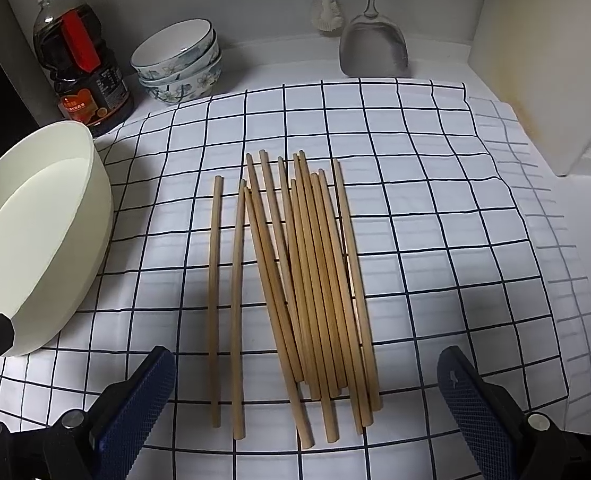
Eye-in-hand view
<question>How much more distant from the viewpoint is the spot at pixel (196, 246) than the spot at pixel (359, 356)? Answer in a sentence.</question>
<answer>Seen from the camera, the spot at pixel (196, 246) lies further off than the spot at pixel (359, 356) by about 6.7 centimetres.</answer>
<question>please estimate depth for the spot at pixel (169, 85)
Answer in a sentence.</question>
<answer>From the lens, the spot at pixel (169, 85) is about 35.9 centimetres away.</answer>
<question>What's the distance from my viewpoint to the spot at pixel (302, 42)? Answer in a sentence.</question>
<answer>The spot at pixel (302, 42) is at a depth of 43.8 centimetres.</answer>
<question>How long would a straight line from the spot at pixel (84, 189) to the spot at pixel (441, 86) be? Answer in a sentence.</question>
<answer>The distance from the spot at pixel (84, 189) to the spot at pixel (441, 86) is 41.9 centimetres.</answer>
<question>Looking at this photo, would you say the spot at pixel (441, 86) is nearer to the camera than the spot at pixel (84, 189)?</question>
<answer>No</answer>
<question>Distance from the spot at pixel (169, 85) to the spot at pixel (302, 42)? Answer in a sentence.</question>
<answer>The distance separating the spot at pixel (302, 42) and the spot at pixel (169, 85) is roughly 21.5 centimetres.</answer>
